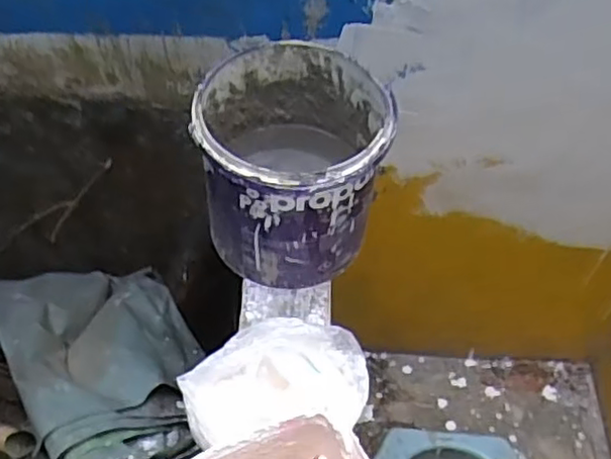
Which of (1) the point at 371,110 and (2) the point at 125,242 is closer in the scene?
(1) the point at 371,110

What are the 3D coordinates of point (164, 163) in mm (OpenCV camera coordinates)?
(-219, -103, 1021)

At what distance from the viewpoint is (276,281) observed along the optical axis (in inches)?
27.50

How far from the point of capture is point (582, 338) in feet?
4.903

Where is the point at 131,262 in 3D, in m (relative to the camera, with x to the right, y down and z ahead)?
(-0.314, 0.059, 1.189)

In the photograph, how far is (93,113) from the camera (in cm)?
92.5

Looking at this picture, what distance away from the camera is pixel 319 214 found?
0.623 meters

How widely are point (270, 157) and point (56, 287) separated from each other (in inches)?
19.49

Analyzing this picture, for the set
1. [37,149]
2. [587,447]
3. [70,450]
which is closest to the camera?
[70,450]

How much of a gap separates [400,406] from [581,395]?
1.323 feet

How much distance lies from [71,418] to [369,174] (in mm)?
505

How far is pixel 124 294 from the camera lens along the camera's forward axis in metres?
1.088

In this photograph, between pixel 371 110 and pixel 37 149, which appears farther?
pixel 37 149

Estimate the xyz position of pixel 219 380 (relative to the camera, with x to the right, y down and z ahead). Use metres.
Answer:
(-0.080, 0.140, 0.612)

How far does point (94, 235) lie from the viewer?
1.165 meters

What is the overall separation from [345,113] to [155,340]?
497mm

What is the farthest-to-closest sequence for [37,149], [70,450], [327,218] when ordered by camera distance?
[37,149]
[70,450]
[327,218]

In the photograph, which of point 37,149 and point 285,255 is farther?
point 37,149

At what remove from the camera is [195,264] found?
1.083 metres

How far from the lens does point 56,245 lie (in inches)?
47.06

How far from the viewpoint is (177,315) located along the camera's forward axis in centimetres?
109.2

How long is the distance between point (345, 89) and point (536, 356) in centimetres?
99.8

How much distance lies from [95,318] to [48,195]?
0.217m
